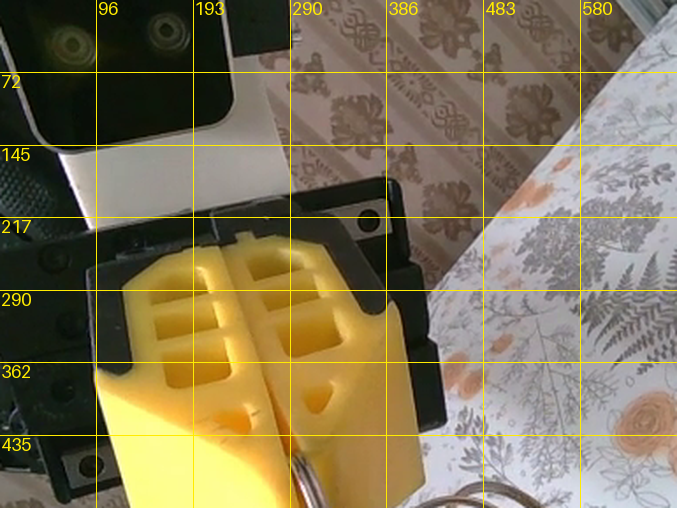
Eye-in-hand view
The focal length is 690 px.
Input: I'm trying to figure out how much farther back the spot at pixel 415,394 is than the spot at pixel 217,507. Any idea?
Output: Something like 7.5 cm.
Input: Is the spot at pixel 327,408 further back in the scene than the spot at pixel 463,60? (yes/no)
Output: No.
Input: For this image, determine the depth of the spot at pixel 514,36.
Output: The spot at pixel 514,36 sits about 76.0 cm away.
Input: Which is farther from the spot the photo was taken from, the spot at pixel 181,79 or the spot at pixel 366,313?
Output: The spot at pixel 181,79, it's more distant.
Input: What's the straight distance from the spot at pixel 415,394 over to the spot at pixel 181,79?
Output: Estimated: 9.2 cm.
